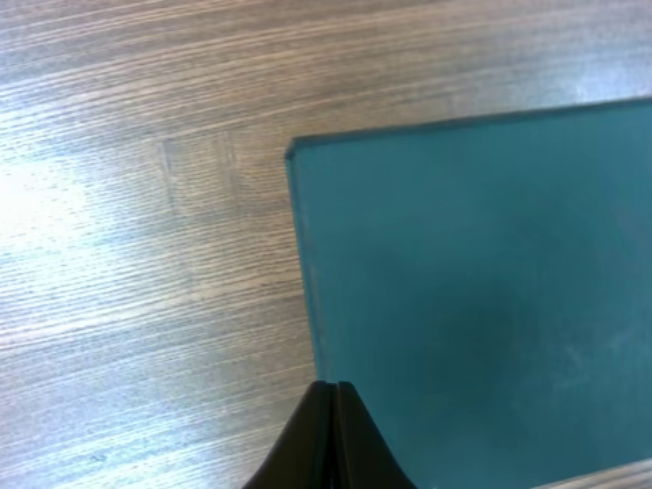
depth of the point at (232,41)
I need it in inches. 9.5 in.
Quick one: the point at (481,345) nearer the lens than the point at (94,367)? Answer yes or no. Yes.
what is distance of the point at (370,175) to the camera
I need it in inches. 7.1 in.
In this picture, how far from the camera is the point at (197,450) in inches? 10.8 in.
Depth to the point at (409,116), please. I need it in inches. 10.2 in.
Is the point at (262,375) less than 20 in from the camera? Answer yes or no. Yes.
